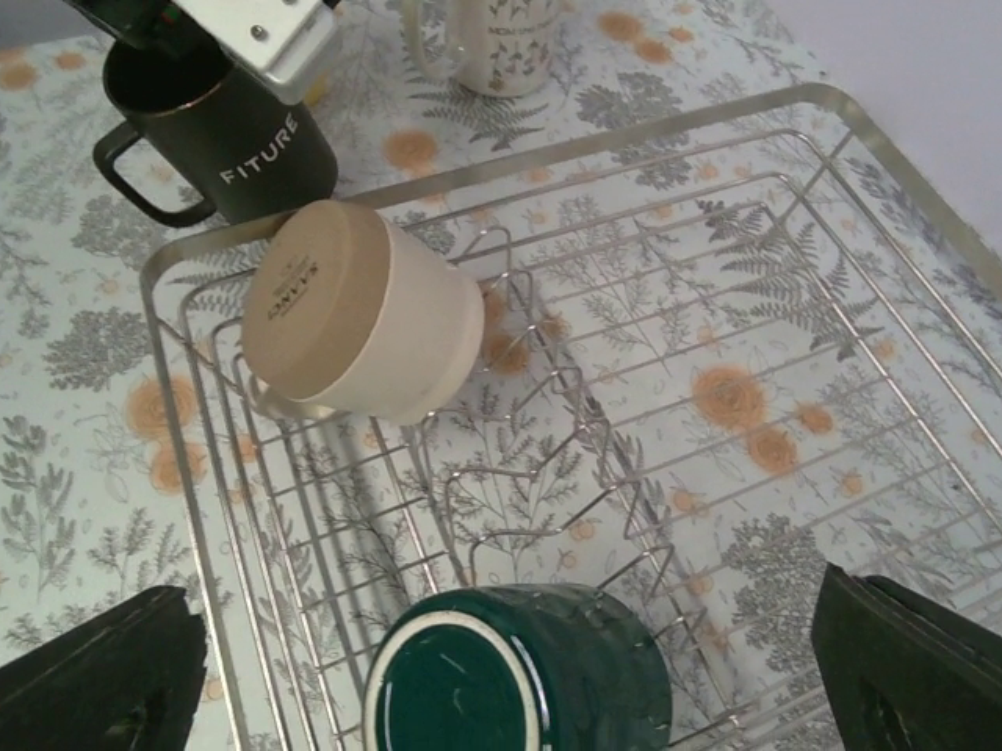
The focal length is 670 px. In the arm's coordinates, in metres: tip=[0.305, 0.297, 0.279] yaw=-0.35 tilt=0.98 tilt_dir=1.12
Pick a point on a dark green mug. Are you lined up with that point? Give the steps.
Dark green mug: at (523, 675)
Spot straight below the gripper: (468, 701)
Error right in the image ~ 0.015 m
Error up in the image ~ 0.006 m
Image right, in the arm's axes = (cos(yaw), sin(yaw)) = (cos(-0.35), sin(-0.35)) = (0.939, -0.343)
Image up, in the arm's axes = (-sin(yaw), cos(yaw)) = (0.343, 0.939)
Move = error right * image right + error up * image up = 0.015 * (0.939, -0.343) + 0.006 * (0.343, 0.939) = (0.016, 0.000) m
Target = tip + move = (0.305, 0.297) + (0.016, 0.000) = (0.321, 0.297) m
Distance to move = sqrt(0.016**2 + 0.000**2) = 0.016 m
Lined up (within 0.02 m)? 0.016 < 0.02, so yes
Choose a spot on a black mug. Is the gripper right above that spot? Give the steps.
Black mug: at (226, 132)
Spot straight below the gripper: (468, 701)
Error right in the image ~ -0.134 m
Error up in the image ~ 0.264 m
Image right, in the arm's axes = (cos(yaw), sin(yaw)) = (cos(-0.35), sin(-0.35)) = (0.939, -0.343)
Image up, in the arm's axes = (-sin(yaw), cos(yaw)) = (0.343, 0.939)
Move = error right * image right + error up * image up = -0.134 * (0.939, -0.343) + 0.264 * (0.343, 0.939) = (-0.035, 0.294) m
Target = tip + move = (0.305, 0.297) + (-0.035, 0.294) = (0.270, 0.591) m
Distance to move = sqrt((-0.035)**2 + 0.294**2) = 0.296 m
Lined up (within 0.02 m)? 0.296 >= 0.02, so no
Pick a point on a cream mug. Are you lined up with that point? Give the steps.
Cream mug: at (349, 313)
Spot straight below the gripper: (468, 701)
Error right in the image ~ -0.054 m
Error up in the image ~ 0.142 m
Image right, in the arm's axes = (cos(yaw), sin(yaw)) = (cos(-0.35), sin(-0.35)) = (0.939, -0.343)
Image up, in the arm's axes = (-sin(yaw), cos(yaw)) = (0.343, 0.939)
Move = error right * image right + error up * image up = -0.054 * (0.939, -0.343) + 0.142 * (0.343, 0.939) = (-0.002, 0.152) m
Target = tip + move = (0.305, 0.297) + (-0.002, 0.152) = (0.303, 0.449) m
Distance to move = sqrt((-0.002)**2 + 0.152**2) = 0.152 m
Lined up (within 0.02 m)? 0.152 >= 0.02, so no
